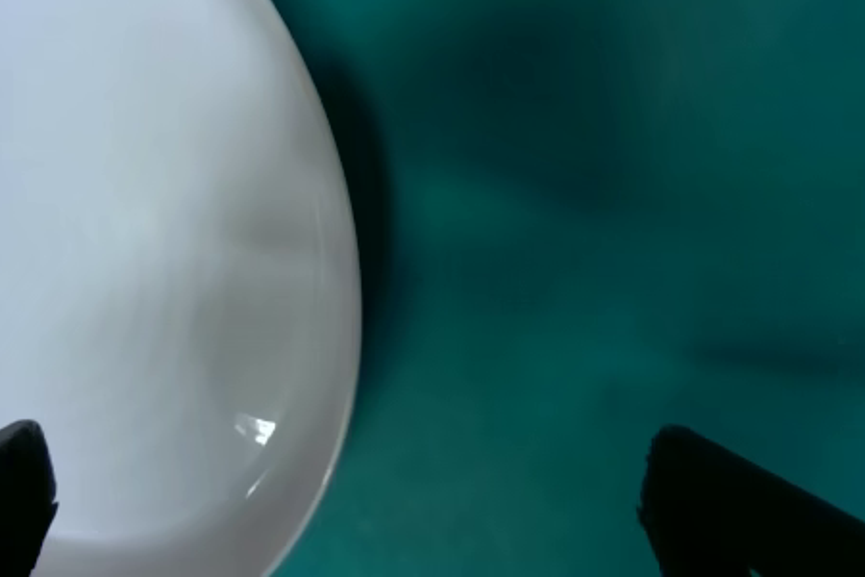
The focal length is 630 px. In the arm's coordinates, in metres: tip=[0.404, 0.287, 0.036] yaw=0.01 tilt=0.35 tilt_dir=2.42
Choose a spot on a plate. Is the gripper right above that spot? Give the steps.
Plate: pixel (47, 237)
Where the gripper would land: (393, 359)
Offset right in the picture: about -0.082 m
Offset up in the picture: about 0.022 m
Picture right, in the arm's axes = (cos(yaw), sin(yaw)) = (cos(0.01), sin(0.01)) = (1.000, 0.010)
Picture up, in the arm's axes = (-sin(yaw), cos(yaw)) = (-0.010, 1.000)
Move = offset right * picture right + offset up * picture up = -0.082 * (1.000, 0.010) + 0.022 * (-0.010, 1.000) = (-0.082, 0.021) m
Goal = tip + move = (0.404, 0.287) + (-0.082, 0.021) = (0.322, 0.308) m
Distance to move = sqrt((-0.082)^2 + 0.021^2) = 0.085 m
Lined up (within 0.02 m)? 0.085 >= 0.02, so no
